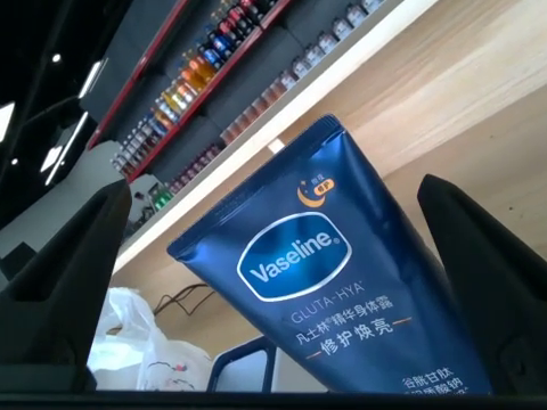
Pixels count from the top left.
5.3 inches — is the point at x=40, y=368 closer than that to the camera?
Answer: yes
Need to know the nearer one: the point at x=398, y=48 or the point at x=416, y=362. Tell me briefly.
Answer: I'd say the point at x=416, y=362.
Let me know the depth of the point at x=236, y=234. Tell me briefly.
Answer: It's 5.8 inches away.
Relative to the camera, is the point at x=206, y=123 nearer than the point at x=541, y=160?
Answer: no
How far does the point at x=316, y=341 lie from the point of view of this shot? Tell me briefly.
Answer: Depth: 6.1 inches.
